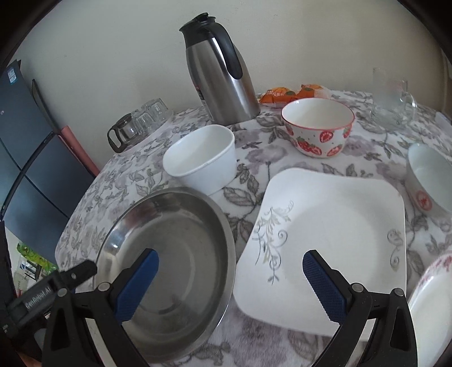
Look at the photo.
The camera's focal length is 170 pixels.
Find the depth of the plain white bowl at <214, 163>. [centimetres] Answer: 21.1 centimetres
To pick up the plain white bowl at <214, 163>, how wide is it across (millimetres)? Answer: 86 millimetres
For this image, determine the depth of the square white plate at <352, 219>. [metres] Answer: 0.154 metres
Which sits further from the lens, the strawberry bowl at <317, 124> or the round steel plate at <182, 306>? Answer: The strawberry bowl
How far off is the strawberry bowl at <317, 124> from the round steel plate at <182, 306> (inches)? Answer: 13.5 inches
